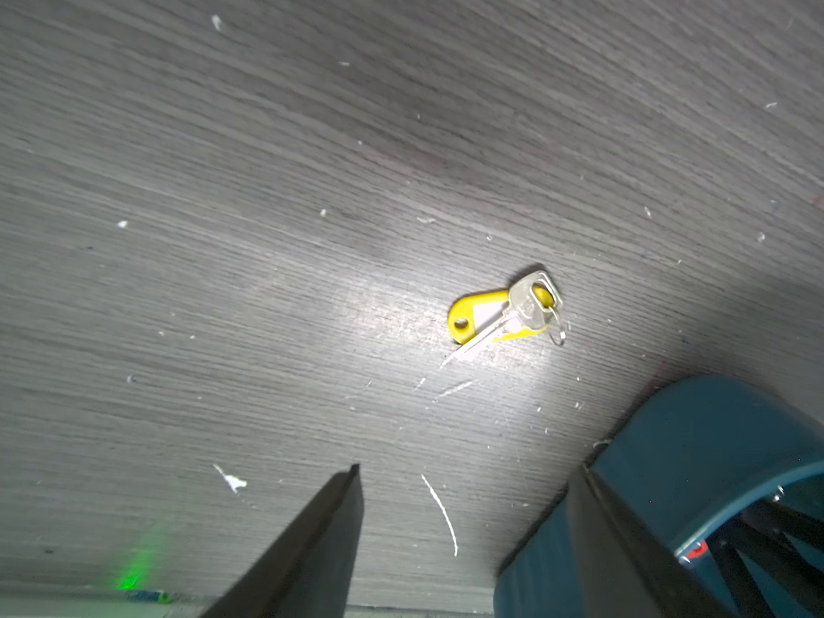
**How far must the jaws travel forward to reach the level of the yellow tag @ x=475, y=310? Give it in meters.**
0.07 m

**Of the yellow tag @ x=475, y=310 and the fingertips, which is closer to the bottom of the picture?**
the fingertips

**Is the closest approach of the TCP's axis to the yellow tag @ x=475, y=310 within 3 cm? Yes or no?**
yes

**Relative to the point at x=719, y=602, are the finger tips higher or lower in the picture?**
higher

